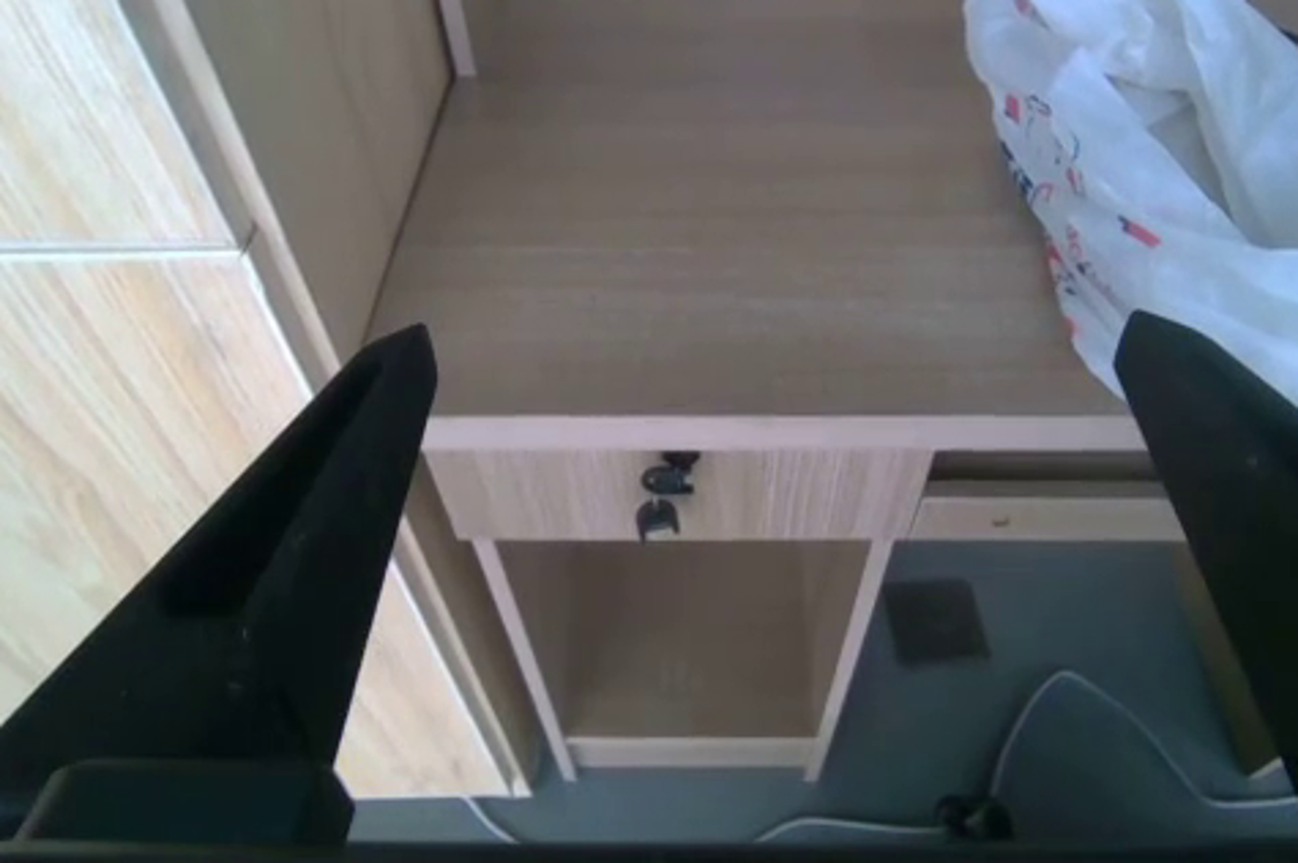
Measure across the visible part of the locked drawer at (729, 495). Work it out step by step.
Actual span ≈ 28.5 cm
Opposite edges: (444, 495), (919, 495)
Span in pixels = 919 - 444 = 475 px
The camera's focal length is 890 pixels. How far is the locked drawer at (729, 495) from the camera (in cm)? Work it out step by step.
Depth = focal length * actual span / span in pixels = 890 * 28.5 / 475 = 53.4 cm
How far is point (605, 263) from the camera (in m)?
0.53
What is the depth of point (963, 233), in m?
0.55
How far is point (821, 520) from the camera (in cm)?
55.8
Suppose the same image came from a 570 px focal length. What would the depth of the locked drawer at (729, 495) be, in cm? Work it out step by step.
Depth = focal length * actual span / span in pixels = 570 * 28.5 / 475 = 34.2 cm
